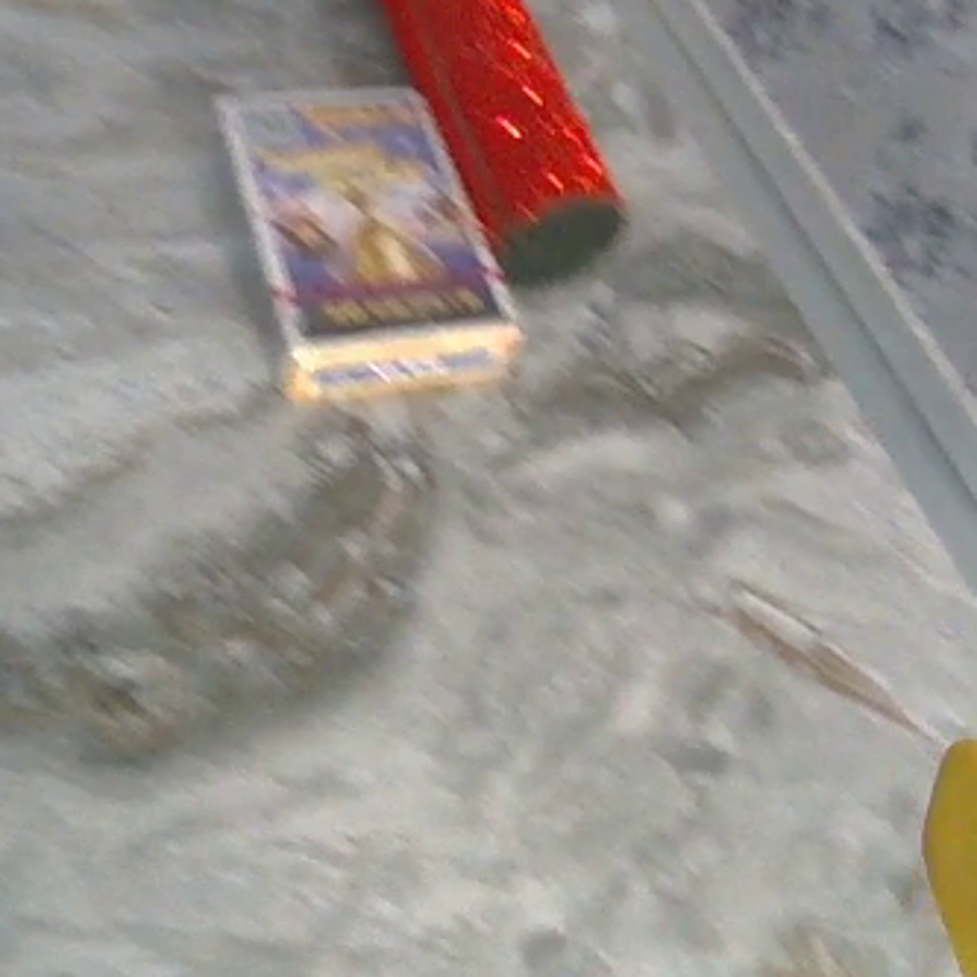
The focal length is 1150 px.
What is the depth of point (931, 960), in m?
0.237
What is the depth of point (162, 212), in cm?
31.2
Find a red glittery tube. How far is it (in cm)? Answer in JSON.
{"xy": [476, 51], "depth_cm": 32.0}
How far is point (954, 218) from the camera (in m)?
0.396
